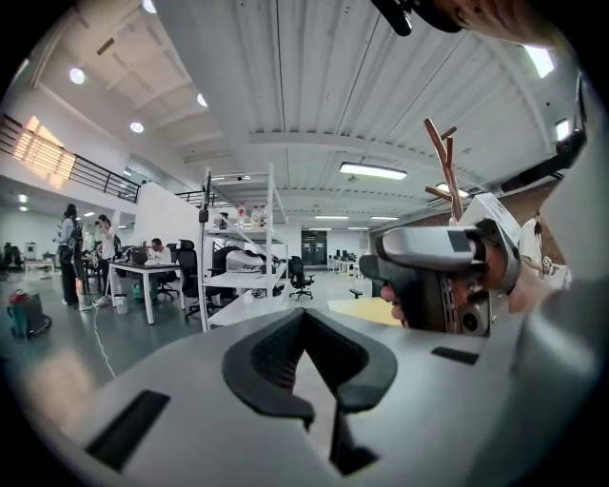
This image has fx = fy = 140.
Input: Looking at this photo, what's the depth of the spot at x=309, y=153? Use meters. Round it. Answer in a sentence.
Output: The spot at x=309, y=153 sits 2.2 metres from the camera.
Input: Looking at this photo, what's the depth of the spot at x=355, y=164? Use meters. Round it. Answer in a sentence.
Output: The spot at x=355, y=164 sits 2.0 metres from the camera.
Input: Looking at this photo, what's the depth of the spot at x=356, y=124? Use meters. Round it. Answer in a sentence.
Output: The spot at x=356, y=124 sits 1.6 metres from the camera.
Input: Looking at this photo, what's the depth of the spot at x=397, y=146? Use meters. Round it. Answer in a sentence.
Output: The spot at x=397, y=146 sits 1.9 metres from the camera.
Input: Looking at this photo, what's the depth of the spot at x=266, y=227? Use meters. Round it. Answer in a sentence.
Output: The spot at x=266, y=227 sits 1.1 metres from the camera.
Input: Looking at this photo, what's the depth of the spot at x=304, y=196? Use meters. Round it. Answer in a sentence.
Output: The spot at x=304, y=196 sits 3.8 metres from the camera.
Input: What depth does the camera see the spot at x=279, y=125 at? Use meters. Round it. Answer in a sentence.
Output: By my estimate, the spot at x=279, y=125 is 1.6 metres from the camera.
Input: Kindly provide the distance between the spot at x=266, y=227 and the spot at x=356, y=124. Use meters. Round it. Answer in a sentence.
Output: The estimated distance from the spot at x=356, y=124 to the spot at x=266, y=227 is 1.8 metres.
